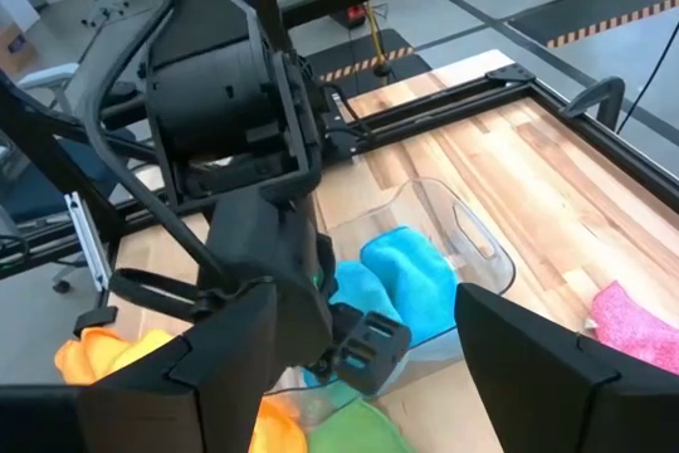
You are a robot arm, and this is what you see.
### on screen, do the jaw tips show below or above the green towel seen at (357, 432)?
Above

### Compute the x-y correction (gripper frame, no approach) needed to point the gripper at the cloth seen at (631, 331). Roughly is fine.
Right 27 centimeters and down 16 centimeters

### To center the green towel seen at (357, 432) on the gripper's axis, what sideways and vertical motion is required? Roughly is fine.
Right 1 centimeter, down 25 centimeters

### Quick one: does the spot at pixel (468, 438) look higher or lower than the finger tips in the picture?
Lower

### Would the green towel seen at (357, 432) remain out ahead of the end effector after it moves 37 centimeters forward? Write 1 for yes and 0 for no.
0

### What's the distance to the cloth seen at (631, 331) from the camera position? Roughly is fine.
Roughly 37 centimeters

